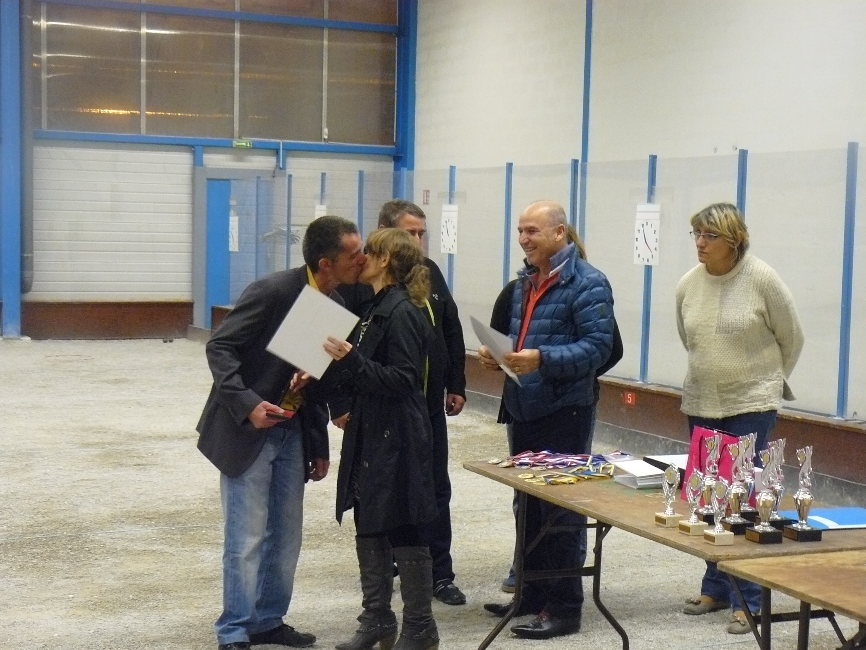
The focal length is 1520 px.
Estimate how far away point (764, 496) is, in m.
4.263
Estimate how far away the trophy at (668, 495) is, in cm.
450.2
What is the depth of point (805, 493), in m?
4.305
